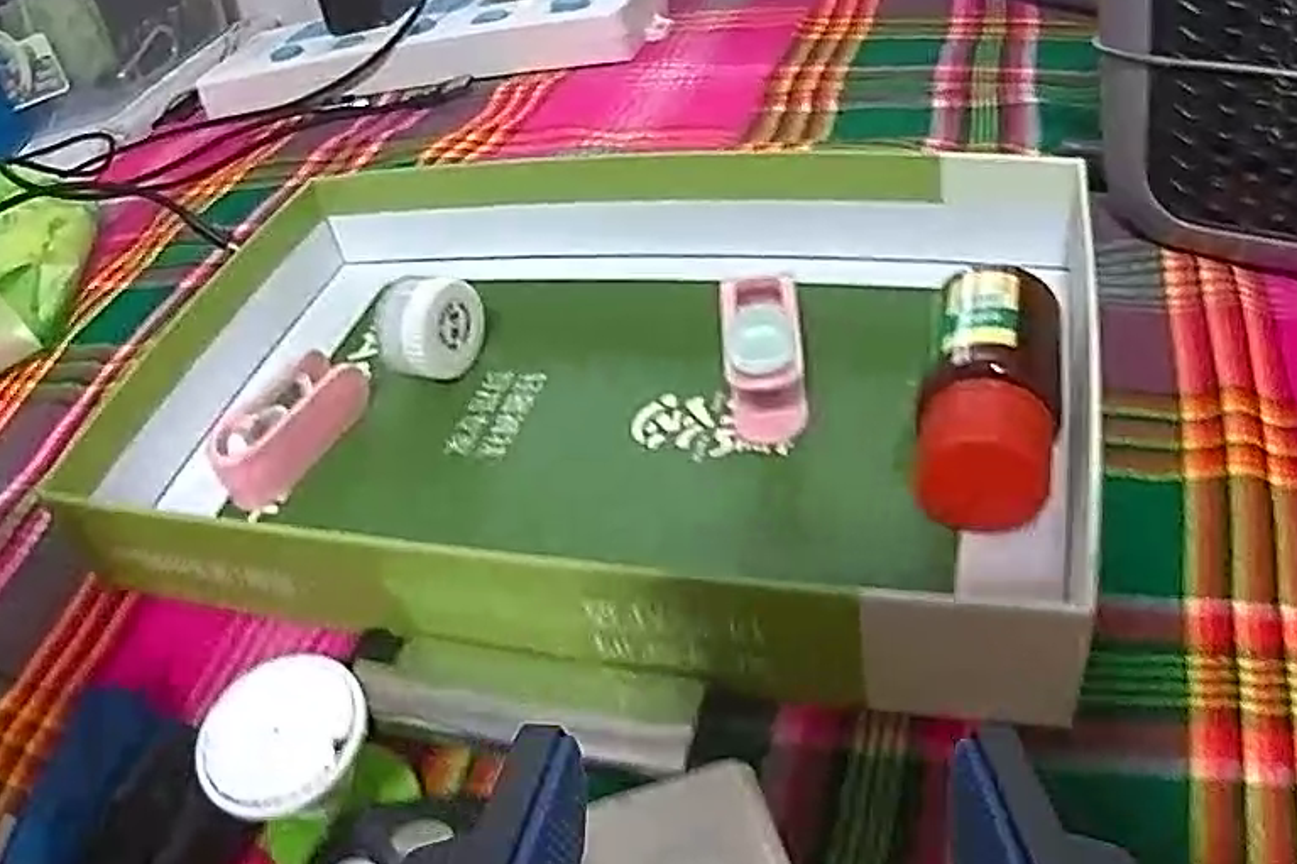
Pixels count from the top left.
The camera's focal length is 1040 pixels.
Question: Which side of the frame, left or right, would you cut away to lose the pink clip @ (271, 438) while keeping the bottle @ (995, 393)?
Answer: Left.

Question: If a spotlight crossed the photo starting at the right edge, would it light the pink clip before or after lighting the centre?
Answer: After.

